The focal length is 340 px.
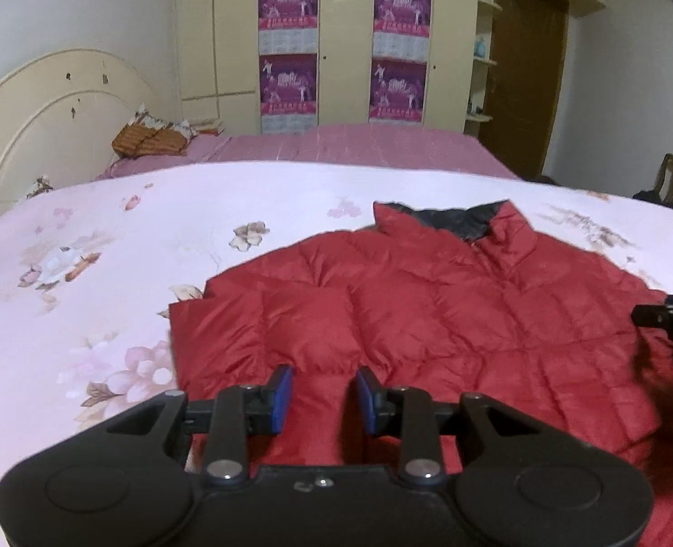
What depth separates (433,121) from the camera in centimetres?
231.9

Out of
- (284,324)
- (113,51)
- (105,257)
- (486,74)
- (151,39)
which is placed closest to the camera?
(284,324)

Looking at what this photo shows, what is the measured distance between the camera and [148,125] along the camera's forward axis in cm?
146.1

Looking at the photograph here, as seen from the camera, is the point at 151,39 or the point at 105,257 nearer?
the point at 105,257

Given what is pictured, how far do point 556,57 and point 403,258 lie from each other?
11.929 ft

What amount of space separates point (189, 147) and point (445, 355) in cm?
177.1

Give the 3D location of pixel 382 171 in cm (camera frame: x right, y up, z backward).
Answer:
(7.4, 16.4, -51.8)

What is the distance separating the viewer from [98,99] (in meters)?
1.104

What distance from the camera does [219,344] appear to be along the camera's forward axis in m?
0.185

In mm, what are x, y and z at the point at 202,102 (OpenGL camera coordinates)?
(-981, 1284, -2115)

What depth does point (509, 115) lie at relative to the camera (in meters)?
2.688

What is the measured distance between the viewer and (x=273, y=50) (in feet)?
6.410

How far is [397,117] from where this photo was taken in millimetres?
2296

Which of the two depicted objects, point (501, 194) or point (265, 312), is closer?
point (265, 312)

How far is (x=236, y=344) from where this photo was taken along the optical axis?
187mm

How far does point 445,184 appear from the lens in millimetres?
499

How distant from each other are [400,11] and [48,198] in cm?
239.9

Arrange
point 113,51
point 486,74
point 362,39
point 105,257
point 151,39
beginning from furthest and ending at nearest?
point 486,74 → point 362,39 → point 151,39 → point 113,51 → point 105,257

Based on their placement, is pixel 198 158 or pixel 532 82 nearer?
pixel 198 158

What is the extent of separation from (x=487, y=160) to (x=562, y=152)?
2199 mm

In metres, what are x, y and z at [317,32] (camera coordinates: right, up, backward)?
(-0.117, 1.687, -1.895)

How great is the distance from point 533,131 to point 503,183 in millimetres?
3112

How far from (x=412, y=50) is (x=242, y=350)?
2.527m
